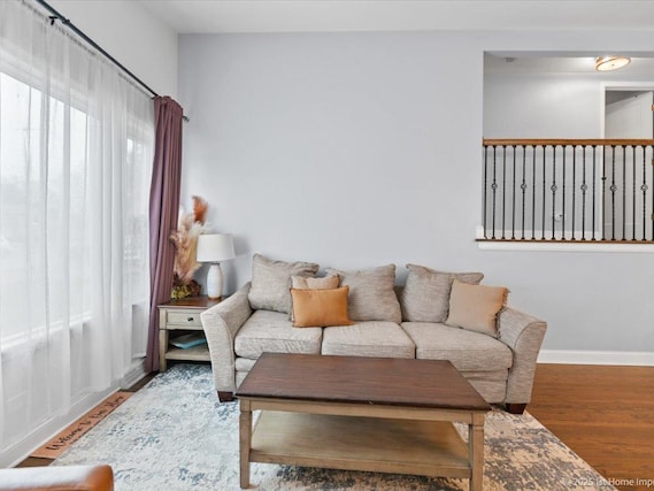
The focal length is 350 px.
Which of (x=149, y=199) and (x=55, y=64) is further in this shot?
(x=149, y=199)

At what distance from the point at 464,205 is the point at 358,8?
203cm

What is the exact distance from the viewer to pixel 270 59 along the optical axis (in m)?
3.47

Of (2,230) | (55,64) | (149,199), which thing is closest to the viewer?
(2,230)

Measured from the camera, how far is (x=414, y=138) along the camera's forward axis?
3.45 m

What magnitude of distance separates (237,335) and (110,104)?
189 centimetres

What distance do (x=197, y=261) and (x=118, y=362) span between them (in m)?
1.14

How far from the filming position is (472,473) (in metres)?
1.52

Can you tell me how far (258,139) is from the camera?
3489 mm

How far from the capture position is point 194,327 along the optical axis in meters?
2.94

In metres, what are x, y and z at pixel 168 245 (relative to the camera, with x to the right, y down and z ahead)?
(-1.43, 0.00, 3.10)

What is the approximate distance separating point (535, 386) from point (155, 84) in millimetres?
4171

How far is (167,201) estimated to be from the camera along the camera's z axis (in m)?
3.07

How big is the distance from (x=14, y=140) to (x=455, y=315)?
10.0 ft

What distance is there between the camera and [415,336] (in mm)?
2635

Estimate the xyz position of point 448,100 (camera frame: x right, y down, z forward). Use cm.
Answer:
(119, -142, 344)

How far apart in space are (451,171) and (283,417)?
8.87ft

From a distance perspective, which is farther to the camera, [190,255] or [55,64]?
[190,255]

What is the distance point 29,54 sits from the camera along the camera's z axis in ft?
5.81

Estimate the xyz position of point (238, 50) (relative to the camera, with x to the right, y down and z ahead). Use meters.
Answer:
(-0.89, -1.96, 3.47)

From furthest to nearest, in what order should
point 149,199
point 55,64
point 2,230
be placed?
point 149,199 → point 55,64 → point 2,230

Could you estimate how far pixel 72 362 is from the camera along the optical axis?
2.15 metres
